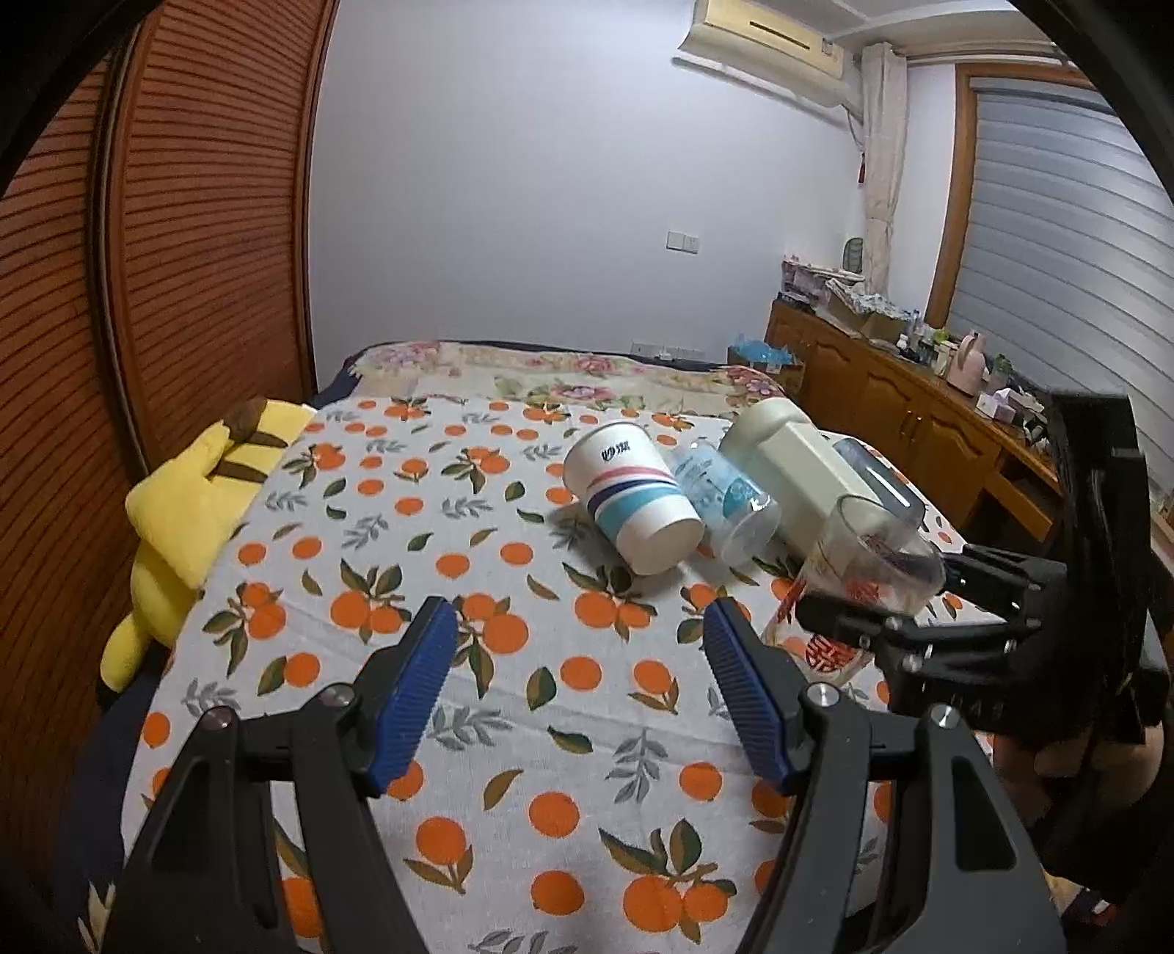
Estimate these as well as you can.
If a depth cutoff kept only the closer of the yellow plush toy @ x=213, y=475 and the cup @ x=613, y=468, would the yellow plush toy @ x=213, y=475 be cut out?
yes
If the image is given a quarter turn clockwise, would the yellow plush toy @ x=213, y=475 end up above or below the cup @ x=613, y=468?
above
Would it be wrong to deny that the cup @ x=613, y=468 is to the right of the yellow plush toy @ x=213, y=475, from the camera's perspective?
yes
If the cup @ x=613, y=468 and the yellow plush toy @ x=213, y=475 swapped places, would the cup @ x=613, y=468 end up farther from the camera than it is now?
yes
